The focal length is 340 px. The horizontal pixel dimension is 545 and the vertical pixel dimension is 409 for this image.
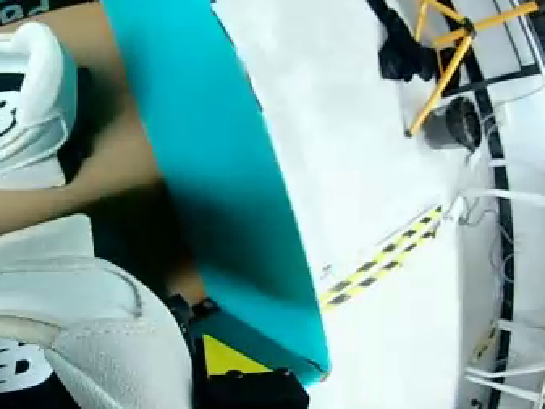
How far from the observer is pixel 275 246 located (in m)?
0.152

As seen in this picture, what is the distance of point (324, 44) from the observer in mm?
1387

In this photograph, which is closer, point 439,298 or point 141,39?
point 141,39

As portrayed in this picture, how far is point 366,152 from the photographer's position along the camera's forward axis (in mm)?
1472

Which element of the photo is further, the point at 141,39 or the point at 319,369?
the point at 141,39

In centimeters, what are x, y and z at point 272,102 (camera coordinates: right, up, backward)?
(1.1, 37.2, -122.6)

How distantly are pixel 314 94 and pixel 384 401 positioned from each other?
5.162 feet

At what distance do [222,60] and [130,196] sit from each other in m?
0.151

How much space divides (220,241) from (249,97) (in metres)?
0.104

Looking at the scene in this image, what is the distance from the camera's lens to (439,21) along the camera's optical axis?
1.934 meters

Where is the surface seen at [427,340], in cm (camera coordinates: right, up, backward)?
(96.1, -75.7, -176.2)

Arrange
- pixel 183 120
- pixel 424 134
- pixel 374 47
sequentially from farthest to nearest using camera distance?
pixel 424 134, pixel 374 47, pixel 183 120

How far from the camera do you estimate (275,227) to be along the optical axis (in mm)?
147

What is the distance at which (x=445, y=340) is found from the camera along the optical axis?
1.883m

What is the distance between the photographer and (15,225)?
194mm

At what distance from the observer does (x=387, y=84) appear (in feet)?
5.220

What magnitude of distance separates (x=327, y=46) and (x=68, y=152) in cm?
141.8

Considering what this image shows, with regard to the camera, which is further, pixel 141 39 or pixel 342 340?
pixel 342 340

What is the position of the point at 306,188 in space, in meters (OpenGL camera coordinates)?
(0.129, 0.061, -1.291)

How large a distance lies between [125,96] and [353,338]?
1452mm

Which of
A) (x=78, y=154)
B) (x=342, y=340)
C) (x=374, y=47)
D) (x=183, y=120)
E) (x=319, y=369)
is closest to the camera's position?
(x=319, y=369)

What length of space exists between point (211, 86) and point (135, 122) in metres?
0.125

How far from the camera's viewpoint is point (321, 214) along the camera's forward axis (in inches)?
52.23
